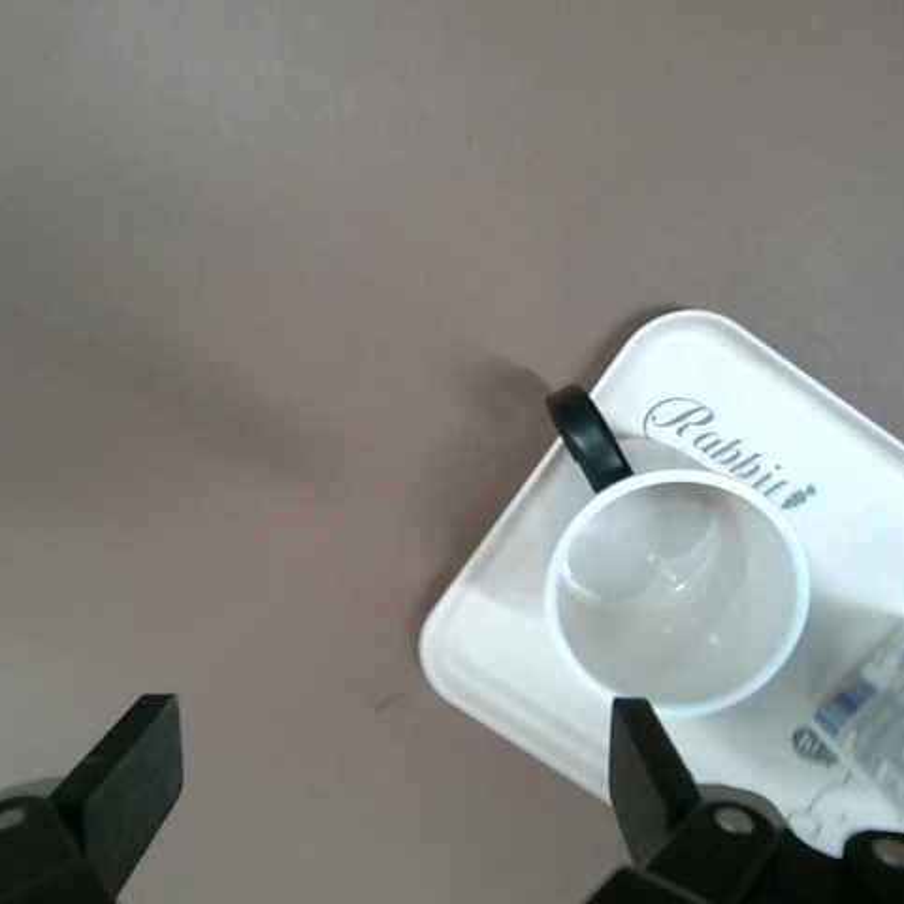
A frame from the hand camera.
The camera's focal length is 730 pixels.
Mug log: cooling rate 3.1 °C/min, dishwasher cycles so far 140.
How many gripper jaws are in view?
Two gripper jaws are in view.
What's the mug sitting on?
The mug is on a white tray.
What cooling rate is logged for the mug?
The mug's logged cooling rate is 3.1 °C/min.
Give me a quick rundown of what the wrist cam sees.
A white mug with a black handle sits on a white tray printed with the word "Rabbit", on a plain brownish-grey surface. A clear item with some blue on it is partly cut off at the right edge. Dark gripper jaws show at the bottom of the frame.
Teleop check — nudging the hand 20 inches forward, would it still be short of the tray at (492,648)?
No.
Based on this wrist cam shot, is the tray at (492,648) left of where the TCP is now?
No.
